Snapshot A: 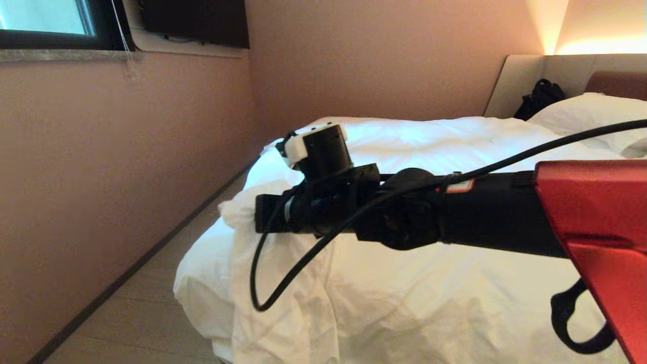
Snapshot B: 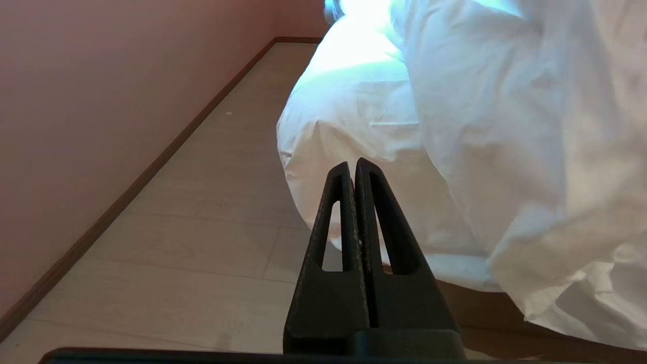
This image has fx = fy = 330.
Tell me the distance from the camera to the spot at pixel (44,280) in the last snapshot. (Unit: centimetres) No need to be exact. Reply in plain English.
Around 82 cm.
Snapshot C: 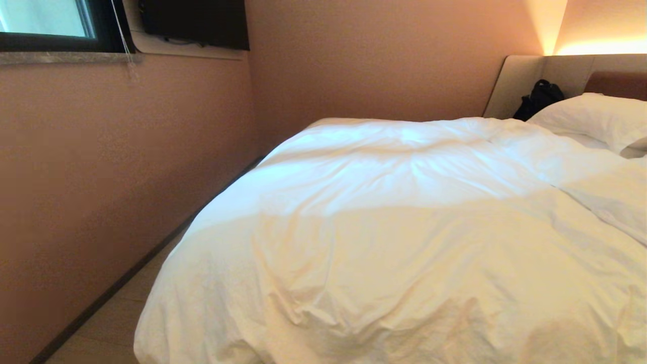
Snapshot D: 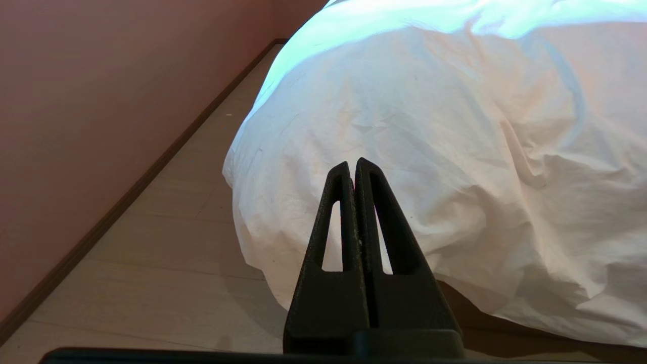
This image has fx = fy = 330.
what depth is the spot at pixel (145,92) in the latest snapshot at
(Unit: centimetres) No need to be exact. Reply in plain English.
About 112 cm.
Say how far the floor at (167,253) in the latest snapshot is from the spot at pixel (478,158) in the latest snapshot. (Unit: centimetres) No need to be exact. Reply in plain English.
approx 85 cm
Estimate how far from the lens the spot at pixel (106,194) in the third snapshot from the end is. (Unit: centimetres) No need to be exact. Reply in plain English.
It's roughly 100 cm from the lens.
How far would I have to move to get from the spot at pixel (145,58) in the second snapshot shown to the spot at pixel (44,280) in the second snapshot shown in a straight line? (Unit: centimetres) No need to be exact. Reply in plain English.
They're about 73 cm apart.
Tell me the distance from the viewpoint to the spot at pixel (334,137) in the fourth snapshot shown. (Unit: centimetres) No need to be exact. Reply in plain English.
I'd say 41 cm.
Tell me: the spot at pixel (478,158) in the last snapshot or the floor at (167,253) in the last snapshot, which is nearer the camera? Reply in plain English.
The spot at pixel (478,158) in the last snapshot, I think.
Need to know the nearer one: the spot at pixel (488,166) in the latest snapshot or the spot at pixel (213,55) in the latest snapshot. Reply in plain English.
I'd say the spot at pixel (488,166) in the latest snapshot.
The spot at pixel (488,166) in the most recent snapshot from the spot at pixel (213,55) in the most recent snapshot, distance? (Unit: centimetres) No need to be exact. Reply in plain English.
About 149 cm, straight-line.
